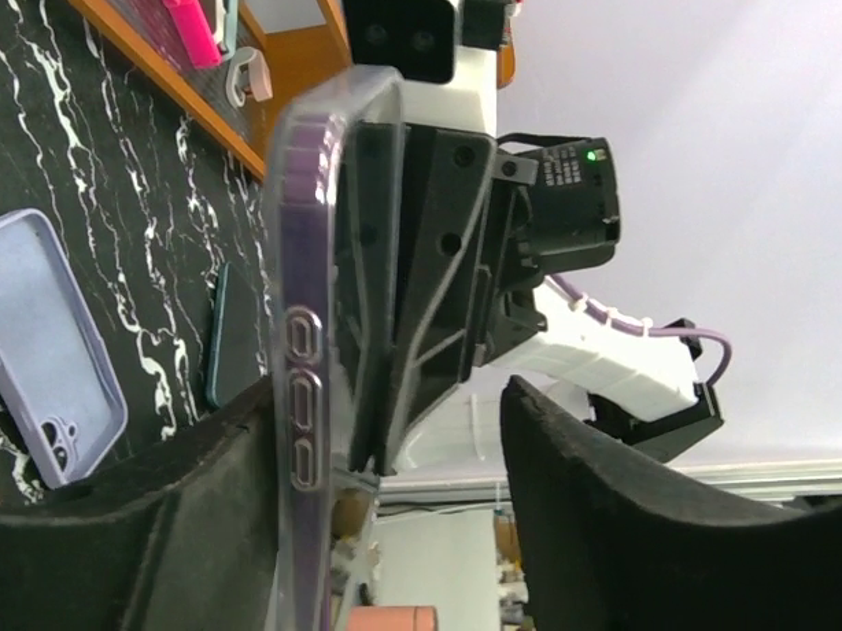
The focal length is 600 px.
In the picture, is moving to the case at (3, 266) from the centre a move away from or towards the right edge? away from
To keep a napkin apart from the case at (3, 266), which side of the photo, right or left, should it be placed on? right
